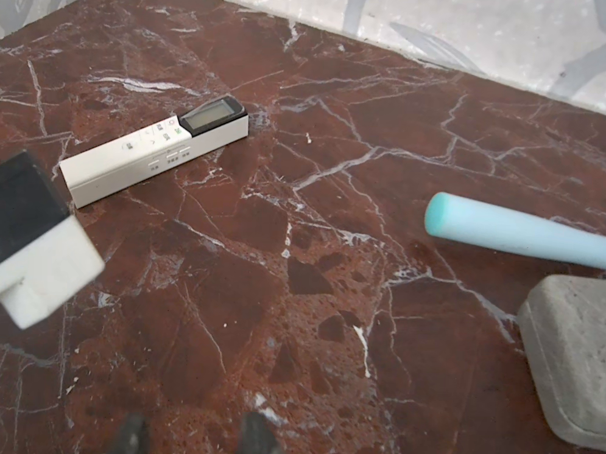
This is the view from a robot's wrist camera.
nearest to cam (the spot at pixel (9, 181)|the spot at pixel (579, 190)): The spot at pixel (9, 181)
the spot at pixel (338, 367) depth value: 24.1cm
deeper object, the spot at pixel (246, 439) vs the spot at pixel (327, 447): The spot at pixel (327, 447)
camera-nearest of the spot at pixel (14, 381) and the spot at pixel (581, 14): The spot at pixel (14, 381)
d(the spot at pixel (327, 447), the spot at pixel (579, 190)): 24.8cm
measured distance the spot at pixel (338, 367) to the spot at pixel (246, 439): 16.1cm
